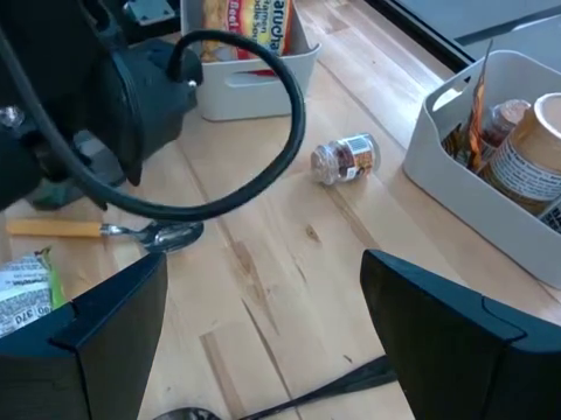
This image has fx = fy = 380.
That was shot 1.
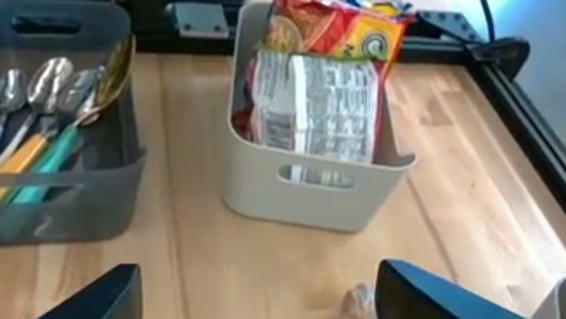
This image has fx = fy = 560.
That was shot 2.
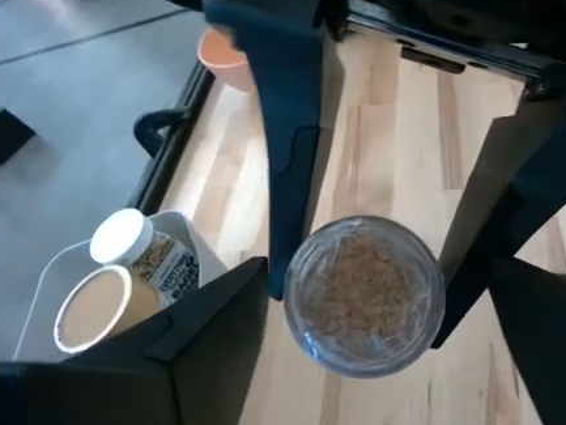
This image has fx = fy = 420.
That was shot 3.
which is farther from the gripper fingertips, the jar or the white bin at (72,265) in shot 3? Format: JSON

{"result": "white bin"}

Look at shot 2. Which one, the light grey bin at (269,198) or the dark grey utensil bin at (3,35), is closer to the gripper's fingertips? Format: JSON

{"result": "light grey bin"}

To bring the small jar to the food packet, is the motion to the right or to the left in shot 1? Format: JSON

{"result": "left"}

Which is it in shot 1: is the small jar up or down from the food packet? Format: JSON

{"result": "down"}

